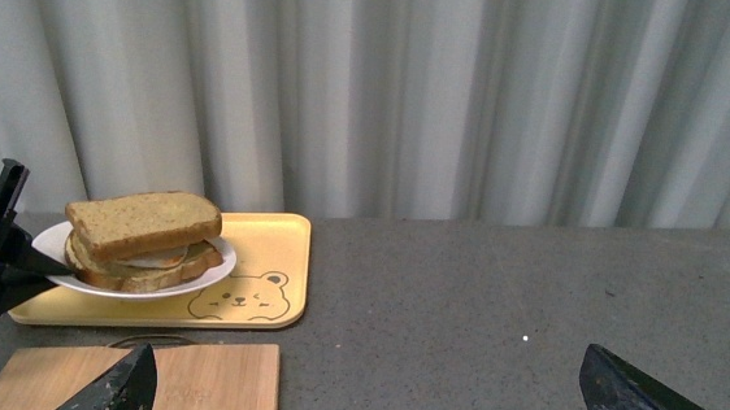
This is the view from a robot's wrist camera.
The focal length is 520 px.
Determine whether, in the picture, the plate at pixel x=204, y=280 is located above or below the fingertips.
Above.
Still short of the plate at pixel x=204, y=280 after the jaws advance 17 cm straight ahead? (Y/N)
Y.
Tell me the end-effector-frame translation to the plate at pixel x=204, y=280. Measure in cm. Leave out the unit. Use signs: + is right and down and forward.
-11.9, 22.1, 34.8
